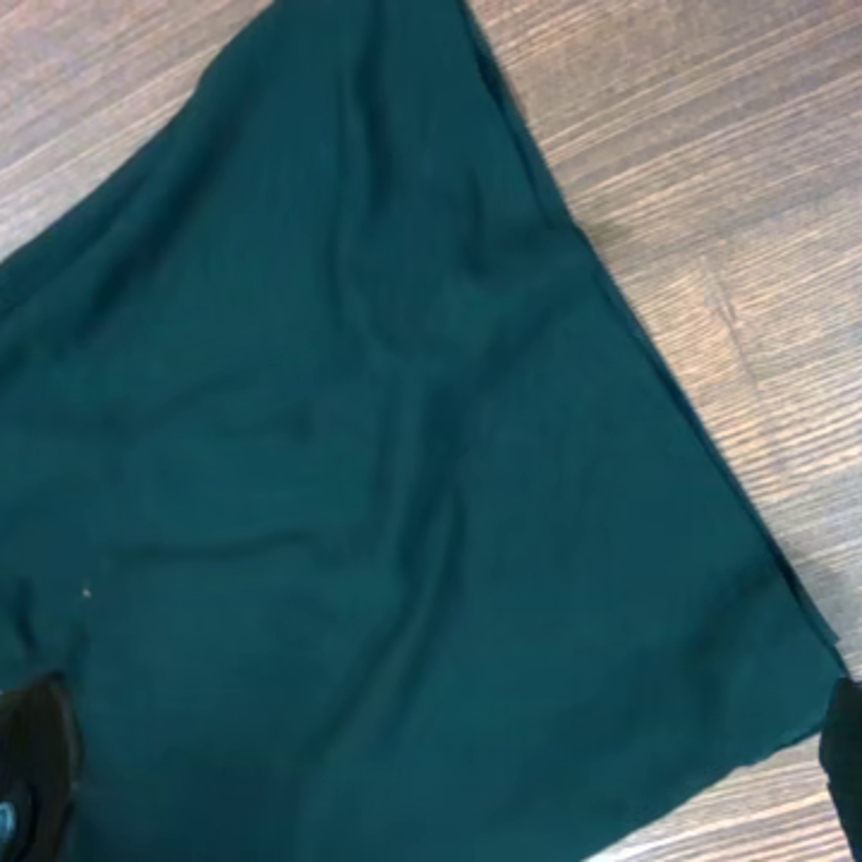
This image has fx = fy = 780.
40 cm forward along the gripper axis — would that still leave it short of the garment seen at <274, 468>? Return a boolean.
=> False
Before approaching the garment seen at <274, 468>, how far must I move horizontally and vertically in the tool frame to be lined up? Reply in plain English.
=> To center the garment seen at <274, 468> on the tool axis, the gripper moves 8.9 cm left and 9.2 cm down.
